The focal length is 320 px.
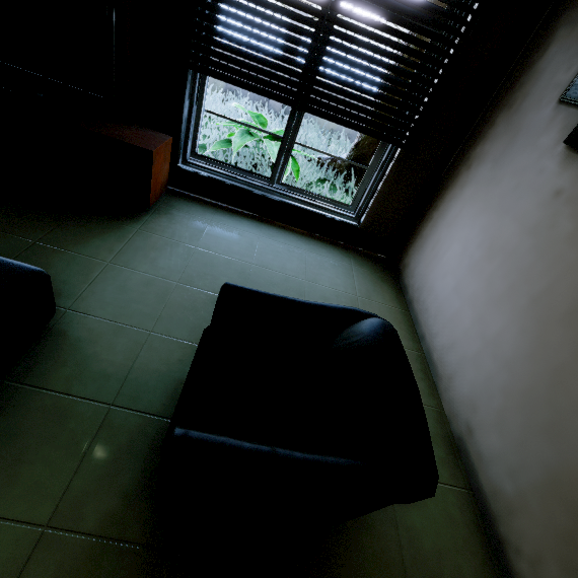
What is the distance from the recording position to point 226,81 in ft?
8.82

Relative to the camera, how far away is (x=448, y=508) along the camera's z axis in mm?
1779

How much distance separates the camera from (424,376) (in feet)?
8.15

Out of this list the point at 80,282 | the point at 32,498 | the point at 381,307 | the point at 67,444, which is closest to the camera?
the point at 32,498

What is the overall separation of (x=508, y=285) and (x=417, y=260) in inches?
46.4

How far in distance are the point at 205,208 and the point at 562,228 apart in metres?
2.81

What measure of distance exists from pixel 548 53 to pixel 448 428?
269cm

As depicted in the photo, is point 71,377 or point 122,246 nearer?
point 71,377

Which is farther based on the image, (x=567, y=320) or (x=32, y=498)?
(x=567, y=320)

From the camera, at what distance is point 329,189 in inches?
219

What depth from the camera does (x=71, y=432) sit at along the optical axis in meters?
1.44

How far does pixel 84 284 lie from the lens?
206 centimetres

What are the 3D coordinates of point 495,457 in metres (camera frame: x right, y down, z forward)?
(1.12, 0.92, 1.83)

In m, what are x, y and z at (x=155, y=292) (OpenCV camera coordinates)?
(-0.93, 0.02, 2.22)

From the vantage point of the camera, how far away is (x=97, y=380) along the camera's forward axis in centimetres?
164

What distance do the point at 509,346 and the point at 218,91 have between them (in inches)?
351

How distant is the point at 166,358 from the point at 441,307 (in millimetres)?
2096

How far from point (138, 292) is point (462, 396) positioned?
2260 millimetres

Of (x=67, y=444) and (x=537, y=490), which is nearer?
(x=67, y=444)

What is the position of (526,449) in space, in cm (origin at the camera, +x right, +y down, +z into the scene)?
(118, 80, 168)

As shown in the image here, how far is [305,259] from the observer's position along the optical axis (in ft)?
10.4

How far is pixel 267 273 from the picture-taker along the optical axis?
2801mm

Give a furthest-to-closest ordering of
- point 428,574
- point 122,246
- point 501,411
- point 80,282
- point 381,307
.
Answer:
1. point 381,307
2. point 122,246
3. point 80,282
4. point 501,411
5. point 428,574
